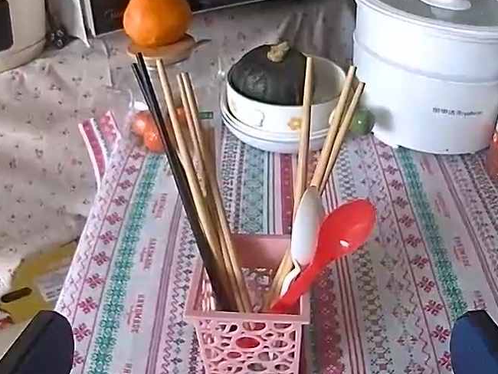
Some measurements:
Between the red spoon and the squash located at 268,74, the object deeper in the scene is the squash.
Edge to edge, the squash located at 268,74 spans 9.1 centimeters.
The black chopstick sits 32.1 centimeters from the camera.
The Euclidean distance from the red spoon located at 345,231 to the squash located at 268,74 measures 31.8 centimeters.
